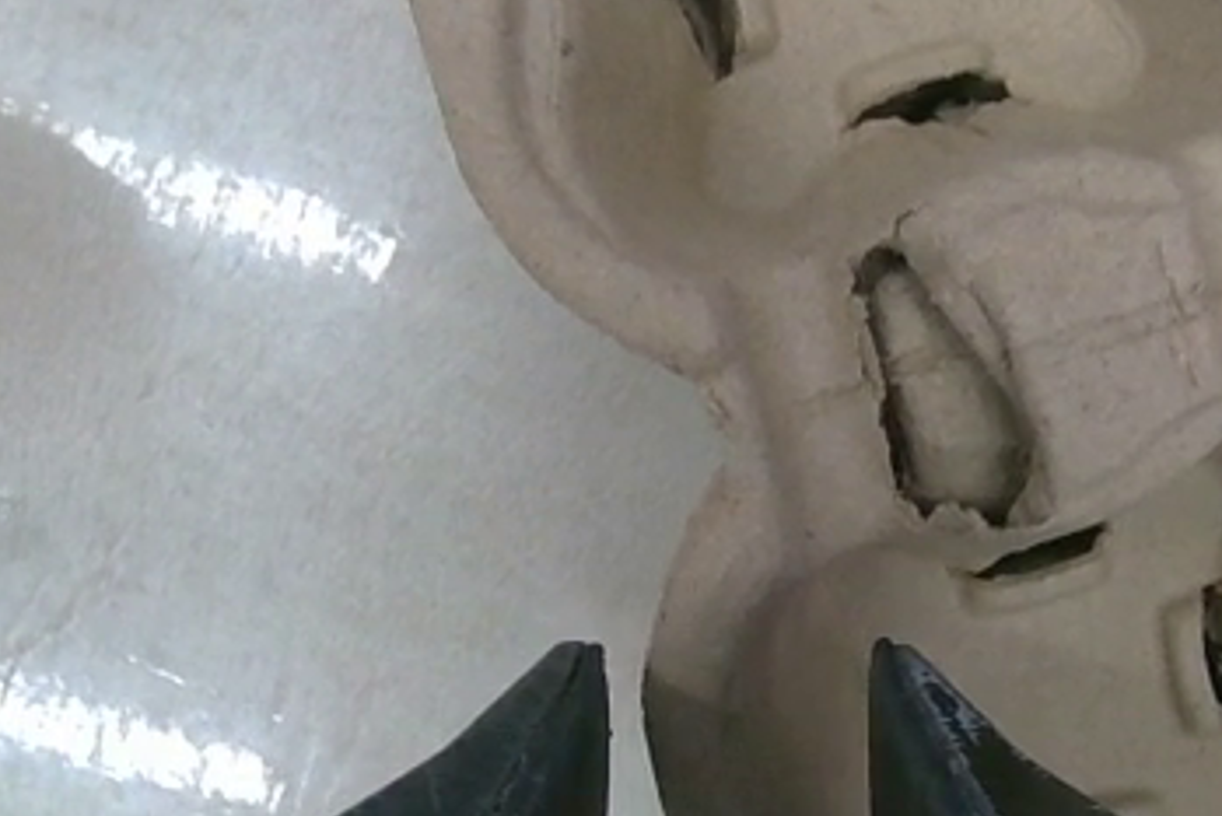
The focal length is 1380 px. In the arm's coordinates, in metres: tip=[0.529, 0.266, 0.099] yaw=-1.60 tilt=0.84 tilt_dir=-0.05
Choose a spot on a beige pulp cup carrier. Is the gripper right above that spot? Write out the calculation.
Beige pulp cup carrier: pixel (943, 40)
Spot straight below the gripper: (736, 673)
Gap right in the image ≈ 0.022 m
Gap up in the image ≈ 0.070 m
Image right, in the arm's axes = (cos(yaw), sin(yaw)) = (cos(-1.60), sin(-1.60)) = (-0.029, -1.000)
Image up, in the arm's axes = (-sin(yaw), cos(yaw)) = (1.000, -0.029)
Move = gap right · image right + gap up · image up = 0.022 · (-0.029, -1.000) + 0.070 · (1.000, -0.029) = (0.069, -0.024) m
Goal = tip + move = (0.529, 0.266) + (0.069, -0.024) = (0.598, 0.242) m
Distance to move = √(0.069² + (-0.024)²) = 0.073 m
Lined up (within 0.02 m)? 0.073 ≥ 0.02, so no
